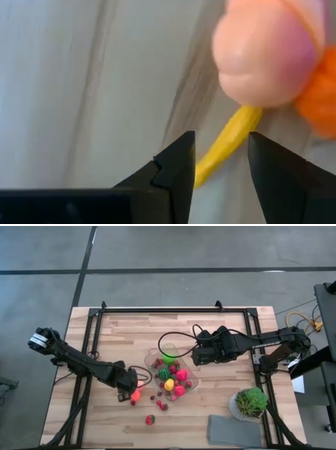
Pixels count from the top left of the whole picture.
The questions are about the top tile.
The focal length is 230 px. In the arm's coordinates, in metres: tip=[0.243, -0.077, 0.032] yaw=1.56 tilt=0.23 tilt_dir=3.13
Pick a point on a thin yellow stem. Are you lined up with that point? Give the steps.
Thin yellow stem: at (224, 145)
Where the gripper would land: (217, 126)
Gap right in the image ~ 0.004 m
Gap up in the image ~ -0.010 m
Image right, in the arm's axes = (cos(yaw), sin(yaw)) = (cos(1.56), sin(1.56)) = (0.011, 1.000)
Image up, in the arm's axes = (-sin(yaw), cos(yaw)) = (-1.000, 0.011)
Move = gap right * image right + gap up * image up = 0.004 * (0.011, 1.000) + (-0.010) * (-1.000, 0.011) = (0.010, 0.004) m
Goal = tip + move = (0.243, -0.077) + (0.010, 0.004) = (0.253, -0.073) m
Distance to move = sqrt(0.010**2 + 0.004**2) = 0.011 m
Lined up (within 0.02 m)? 0.011 < 0.02, so yes
